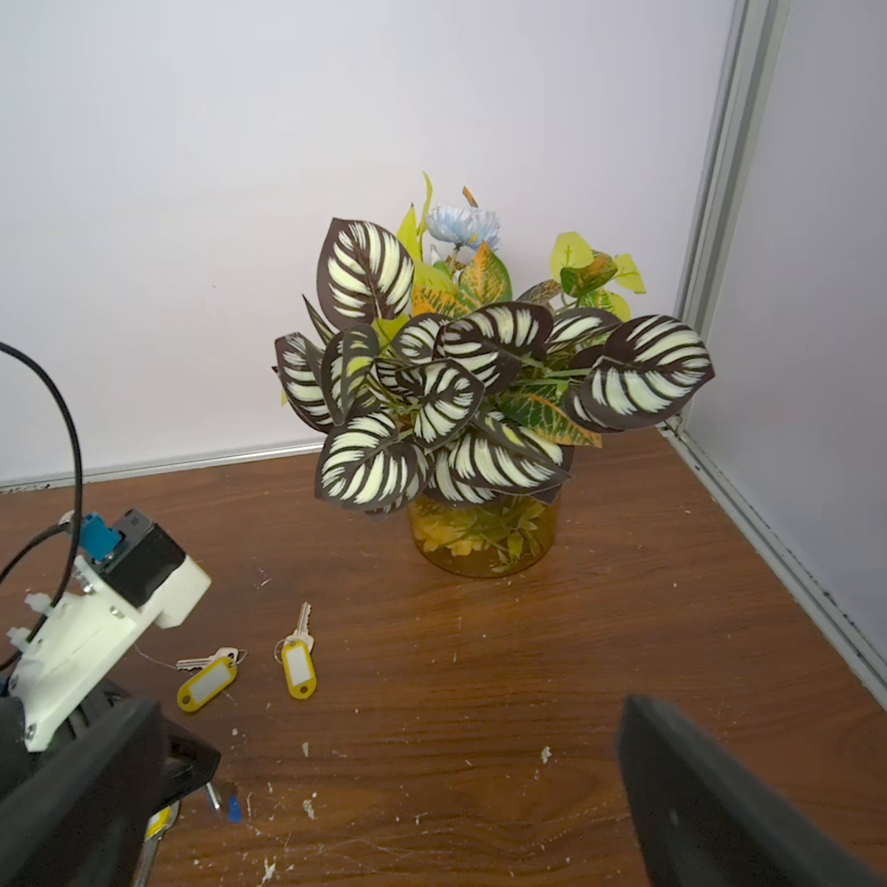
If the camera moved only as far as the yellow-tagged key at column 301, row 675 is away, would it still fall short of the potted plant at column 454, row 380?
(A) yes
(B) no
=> (B)
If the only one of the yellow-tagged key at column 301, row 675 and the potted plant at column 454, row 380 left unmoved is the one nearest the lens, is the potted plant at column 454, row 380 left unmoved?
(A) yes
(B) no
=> (A)
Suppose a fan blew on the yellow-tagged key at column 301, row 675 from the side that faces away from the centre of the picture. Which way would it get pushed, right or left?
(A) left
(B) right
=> (B)
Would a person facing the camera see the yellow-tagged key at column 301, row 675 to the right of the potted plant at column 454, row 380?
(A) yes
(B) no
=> (A)
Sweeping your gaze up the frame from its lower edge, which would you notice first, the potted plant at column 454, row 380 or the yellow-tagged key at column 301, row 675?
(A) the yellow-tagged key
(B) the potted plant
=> (A)
